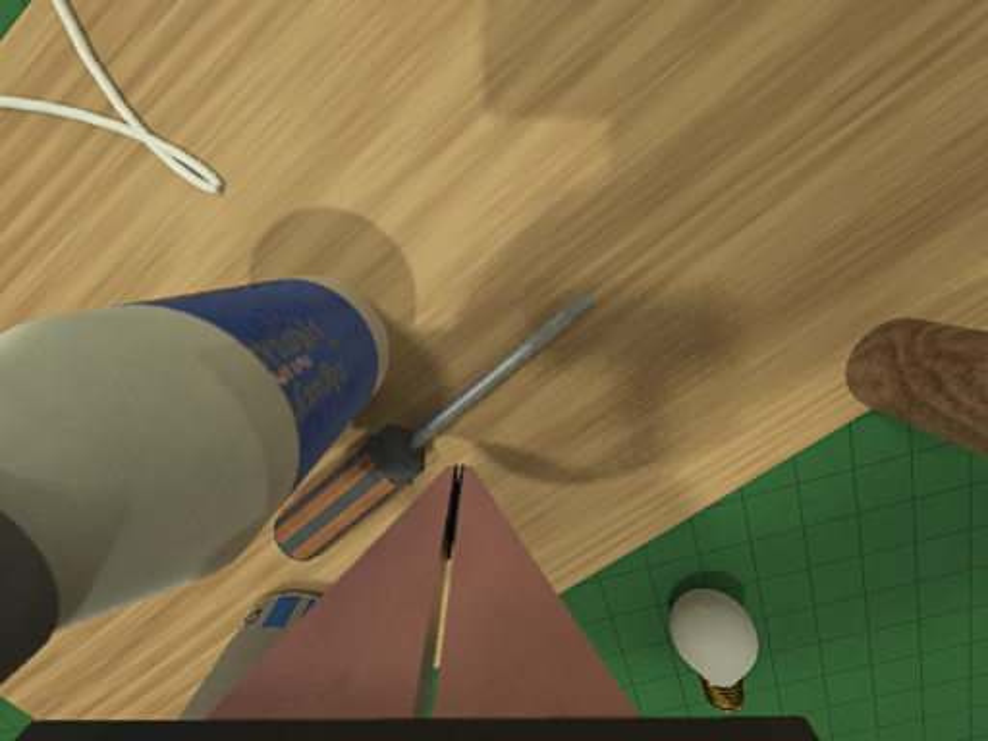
Prompt: Does the screwdriver appear on the left or right relative to the tool tip? Use a full sentence.
Response: In this image, the screwdriver sits on the gripper's left.

Prompt: Does the bulb appear on the left or right relative to the tool tip? Use a full sentence.
Response: In this image, the bulb sits on the gripper's right.

Prompt: Does the bottle appear on the left or right relative to the tool tip? Use a full sentence.
Response: In this image, the bottle sits on the gripper's left.

Prompt: Does pixel (x=747, y=269) appear on the left or right relative to the tool tip? Tell me briefly.
Response: In this image, pixel (x=747, y=269) sits on the gripper's right.

Prompt: Does pixel (x=604, y=429) appear on the left or right relative to the tool tip? Tell me briefly.
Response: In this image, pixel (x=604, y=429) sits on the gripper's right.

Prompt: Does pixel (x=423, y=373) appear on the left or right relative to the tool tip? Tell me briefly.
Response: In this image, pixel (x=423, y=373) sits on the gripper's left.

Prompt: How far is it, along the gripper's heading, from the fingertips to the screwdriver? Use a full sentence.
Response: The forward distance from the fingertips along the approach axis to the screwdriver is 0.8 centimeters.

